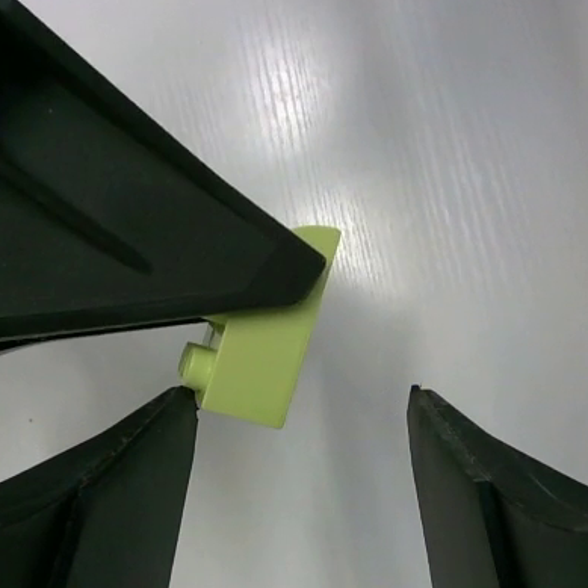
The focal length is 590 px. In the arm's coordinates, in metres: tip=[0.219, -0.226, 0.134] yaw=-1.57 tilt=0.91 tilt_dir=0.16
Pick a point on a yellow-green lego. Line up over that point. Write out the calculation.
Yellow-green lego: at (242, 372)
Where the gripper would land: (301, 405)
Offset right in the image ≈ -0.007 m
Offset up in the image ≈ 0.009 m
Image right, in the arm's axes = (cos(yaw), sin(yaw)) = (cos(-1.57), sin(-1.57)) = (0.001, -1.000)
Image up, in the arm's axes = (-sin(yaw), cos(yaw)) = (1.000, 0.001)
Move = offset right × image right + offset up × image up = -0.007 × (0.001, -1.000) + 0.009 × (1.000, 0.001) = (0.009, 0.007) m
New position = tip + move = (0.219, -0.226) + (0.009, 0.007) = (0.228, -0.219) m
Distance to move = √(0.009² + 0.007²) = 0.011 m
Lined up already (within 0.02 m)? 0.011 < 0.02, so yes
